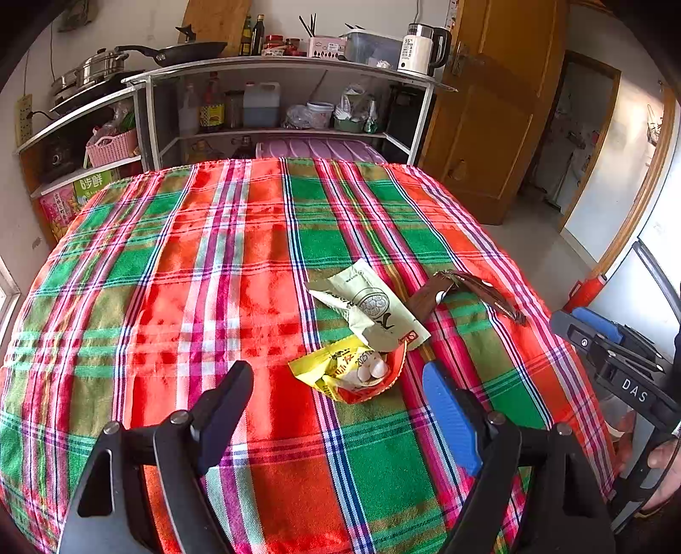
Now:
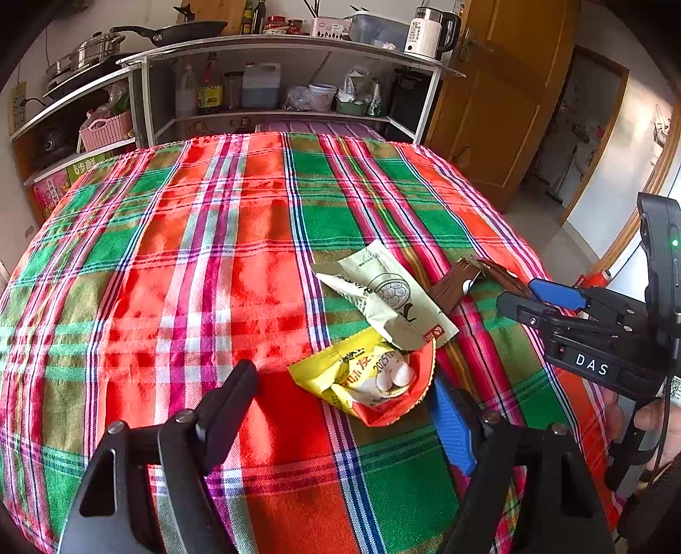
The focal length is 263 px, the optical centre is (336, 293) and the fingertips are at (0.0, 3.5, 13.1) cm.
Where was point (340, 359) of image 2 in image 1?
[330, 356]
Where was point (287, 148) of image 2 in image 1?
[286, 174]
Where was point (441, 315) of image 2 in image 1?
[415, 323]
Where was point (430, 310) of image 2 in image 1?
[405, 318]
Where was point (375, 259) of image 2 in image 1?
[359, 276]
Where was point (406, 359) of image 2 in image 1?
[383, 357]
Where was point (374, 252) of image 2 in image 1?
[359, 269]
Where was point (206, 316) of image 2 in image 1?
[219, 323]
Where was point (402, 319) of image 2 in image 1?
[379, 327]
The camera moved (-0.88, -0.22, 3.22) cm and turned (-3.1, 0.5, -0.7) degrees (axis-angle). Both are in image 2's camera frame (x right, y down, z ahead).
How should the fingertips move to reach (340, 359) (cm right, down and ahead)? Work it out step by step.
In image 1: (330, 356)
Lens distortion: small
Corrected for the turn = (330, 356) rotated by (3.1, -0.5, 0.7) degrees = (327, 341)
Parallax in y = 341 − 359 = -18 px
Pixels from centre = 341 − 293 = 48 px
Depth = (focal length × move down − pixels from centre × move ahead) / parallax = (263 × (-0.22) − 48 × 3.22) / (-18) = (-57.86 − 154.56) / (-18) = -212.42 / (-18) = 11.8 cm
Right of the camera = (x − centre x) × depth / focal length = (340 − 336) × 11.8 / 263 = 0.2 cm
Down from the camera = (y − centre y) × depth / focal length = (359 − 293) × 11.8 / 263 = 3.0 cm
Offset = (right, down, depth) − fingertips = (0.2, 3.0, 11.8) − (0.0, 3.5, 13.1) = (0.2, -0.5, -1.3) cm
Between the fingers? yes
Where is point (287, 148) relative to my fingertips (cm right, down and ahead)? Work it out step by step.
In image 1: (286, 174)
Lens distortion: too large to triangulate
Estimated depth ≈ 27.0 cm
Right of the camera ≈ -5.8 cm
Down from the camera ≈ -17.0 cm
Offset = (right, down, depth) − fingertips = (-5.8, -17.0, 27.0) − (0.0, 3.5, 13.1) = (-5.8, -20.5, 13.9) cm
Between the fingers? no
